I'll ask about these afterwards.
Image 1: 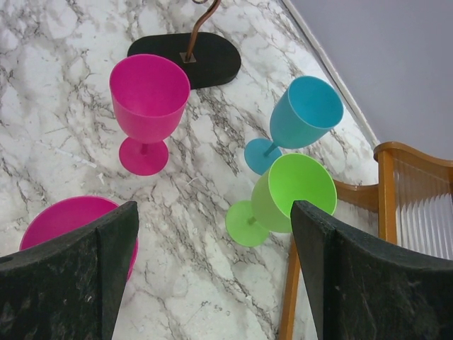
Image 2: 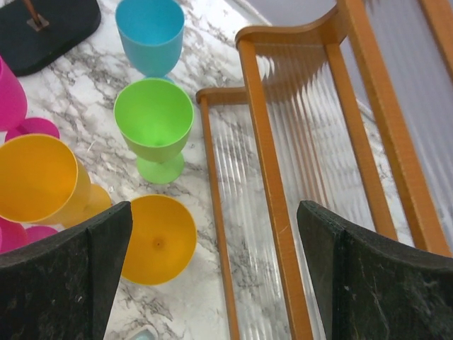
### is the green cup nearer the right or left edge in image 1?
right

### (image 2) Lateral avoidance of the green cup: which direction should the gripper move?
right

